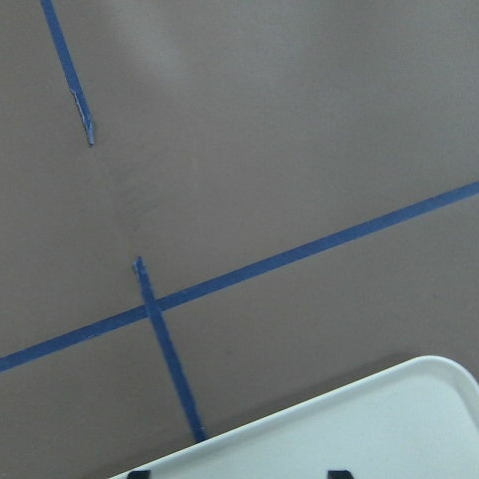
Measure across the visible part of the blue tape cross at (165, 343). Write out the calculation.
Physical span ≈ 13.8 cm
Opposite edges: (135, 261), (201, 440)
Apparent span = √((201 − 135)² + (440 − 261)²) = 191 px
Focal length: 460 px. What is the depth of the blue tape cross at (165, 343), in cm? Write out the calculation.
Distance from the camera = focal length × physical span ÷ apparent span = 460 × 13.8 ÷ 191 = 33.2 cm
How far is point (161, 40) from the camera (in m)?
0.416
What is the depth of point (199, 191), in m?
0.374
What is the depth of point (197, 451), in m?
0.316
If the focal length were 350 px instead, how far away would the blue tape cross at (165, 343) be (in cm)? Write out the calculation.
Distance from the camera = focal length × physical span ÷ apparent span = 350 × 13.8 ÷ 191 = 25.3 cm
